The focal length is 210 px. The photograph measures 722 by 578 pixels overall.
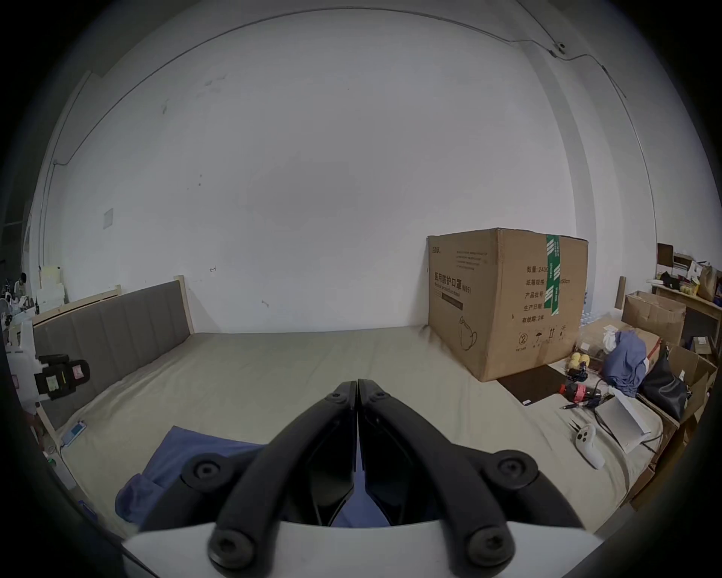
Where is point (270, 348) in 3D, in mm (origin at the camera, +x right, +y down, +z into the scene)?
(-433, 281, 939)

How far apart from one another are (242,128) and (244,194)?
464mm

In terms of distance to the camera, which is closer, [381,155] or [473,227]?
[381,155]

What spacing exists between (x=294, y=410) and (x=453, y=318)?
27.67 inches

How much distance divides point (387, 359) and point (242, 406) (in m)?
0.559

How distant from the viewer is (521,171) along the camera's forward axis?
1037 millimetres

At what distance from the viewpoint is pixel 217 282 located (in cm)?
110.2

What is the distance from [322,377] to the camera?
27.85 inches

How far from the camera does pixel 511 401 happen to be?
478mm

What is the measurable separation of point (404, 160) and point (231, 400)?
1.340 meters

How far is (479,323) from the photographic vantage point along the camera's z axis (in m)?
0.649

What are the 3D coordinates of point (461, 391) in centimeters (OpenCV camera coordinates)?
(31.6, 31.9, 57.8)

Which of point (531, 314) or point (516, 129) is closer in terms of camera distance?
point (531, 314)

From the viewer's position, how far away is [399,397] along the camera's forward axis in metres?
0.584

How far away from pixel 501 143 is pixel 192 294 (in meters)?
2.250

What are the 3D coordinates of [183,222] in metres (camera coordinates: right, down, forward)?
(-1.140, -0.432, 1.015)

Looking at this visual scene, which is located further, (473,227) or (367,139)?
(473,227)

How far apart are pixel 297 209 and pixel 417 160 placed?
715 millimetres

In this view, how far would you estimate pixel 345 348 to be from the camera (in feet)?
3.075

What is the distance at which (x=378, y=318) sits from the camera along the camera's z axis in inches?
46.82

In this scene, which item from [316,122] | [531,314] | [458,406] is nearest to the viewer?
[458,406]

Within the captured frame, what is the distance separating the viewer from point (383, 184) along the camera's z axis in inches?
41.43

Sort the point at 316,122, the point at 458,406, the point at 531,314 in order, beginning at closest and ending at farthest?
the point at 458,406 < the point at 531,314 < the point at 316,122
